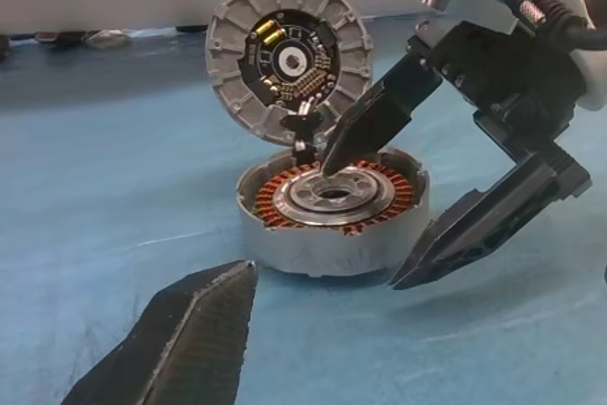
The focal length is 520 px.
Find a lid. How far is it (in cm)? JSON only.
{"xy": [287, 45], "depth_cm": 27.4}
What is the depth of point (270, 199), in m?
0.251
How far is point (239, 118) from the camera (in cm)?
26.8
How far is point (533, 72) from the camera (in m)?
0.194
